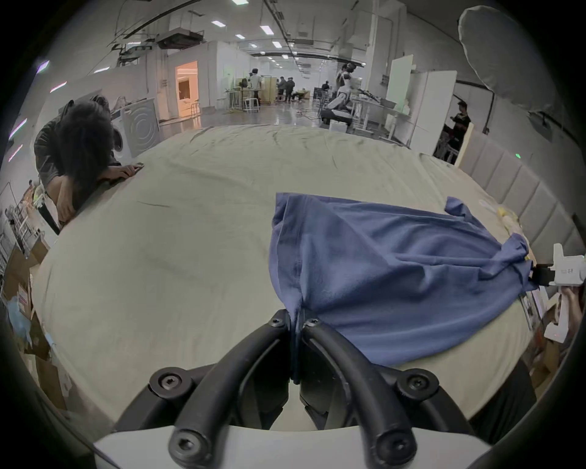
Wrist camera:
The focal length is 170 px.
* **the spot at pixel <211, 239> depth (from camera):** 0.247 metres
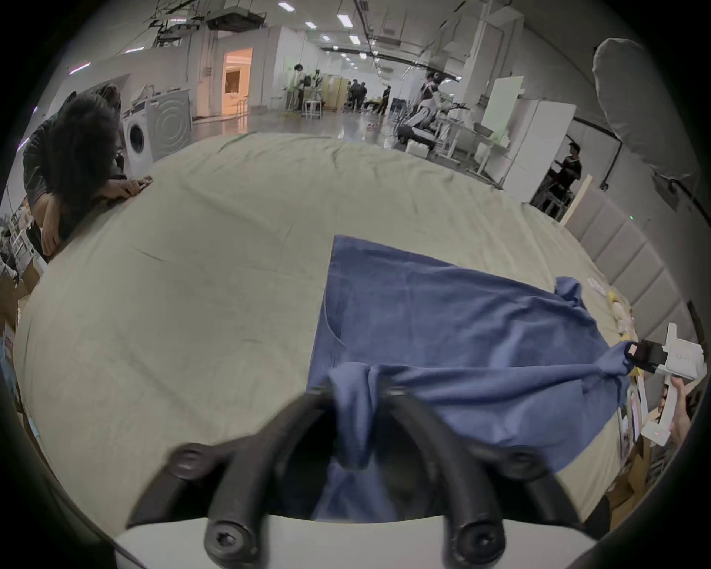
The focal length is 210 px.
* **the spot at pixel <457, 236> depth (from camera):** 0.358 metres
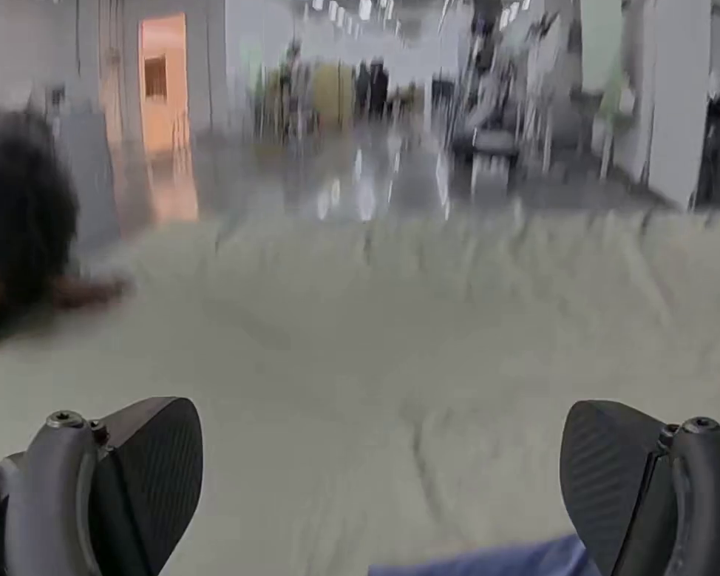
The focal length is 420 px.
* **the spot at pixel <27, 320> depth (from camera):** 0.674 metres
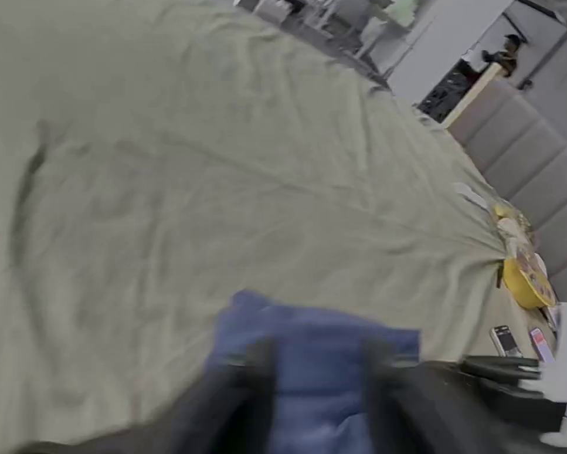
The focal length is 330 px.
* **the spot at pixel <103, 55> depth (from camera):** 0.379 metres
